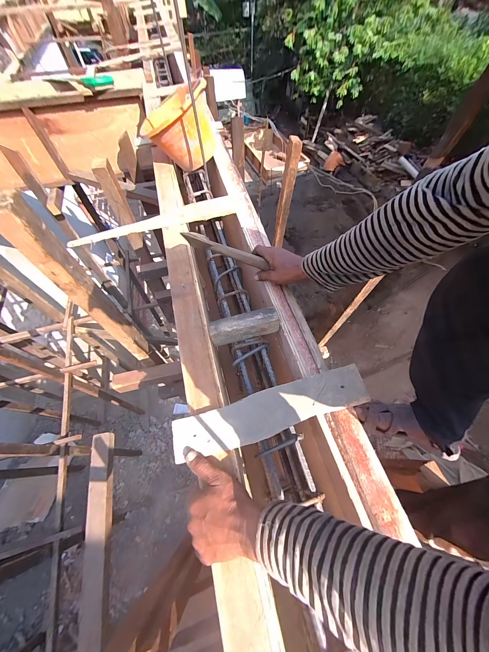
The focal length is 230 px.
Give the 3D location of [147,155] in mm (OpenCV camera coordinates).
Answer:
(-561, -988, 1340)

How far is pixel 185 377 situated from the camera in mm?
448

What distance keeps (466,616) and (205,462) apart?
29.0 cm

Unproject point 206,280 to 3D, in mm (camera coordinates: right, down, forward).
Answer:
(-137, -165, 837)

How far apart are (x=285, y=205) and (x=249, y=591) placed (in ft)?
4.035

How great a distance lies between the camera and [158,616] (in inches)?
17.05

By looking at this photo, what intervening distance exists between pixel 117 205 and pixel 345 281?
2.860 ft

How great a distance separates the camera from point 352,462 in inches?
14.61

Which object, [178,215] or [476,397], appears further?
[178,215]

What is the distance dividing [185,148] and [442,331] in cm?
84.1

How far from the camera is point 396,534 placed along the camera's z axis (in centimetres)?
32.7

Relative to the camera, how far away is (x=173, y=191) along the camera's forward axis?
74.2 cm

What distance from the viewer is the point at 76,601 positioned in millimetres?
1745

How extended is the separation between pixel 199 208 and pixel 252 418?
587mm

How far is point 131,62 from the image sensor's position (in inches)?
55.45

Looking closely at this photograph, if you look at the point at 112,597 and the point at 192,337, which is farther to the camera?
the point at 112,597

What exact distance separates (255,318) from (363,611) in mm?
393

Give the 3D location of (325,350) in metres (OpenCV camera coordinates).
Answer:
(0.394, 0.122, 1.129)

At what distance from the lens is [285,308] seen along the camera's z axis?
1.674ft

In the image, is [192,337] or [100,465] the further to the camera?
[100,465]

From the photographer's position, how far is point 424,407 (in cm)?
51.3

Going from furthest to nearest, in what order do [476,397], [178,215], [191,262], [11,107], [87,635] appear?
[87,635], [11,107], [178,215], [191,262], [476,397]

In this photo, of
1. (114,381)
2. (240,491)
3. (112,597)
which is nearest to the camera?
(240,491)
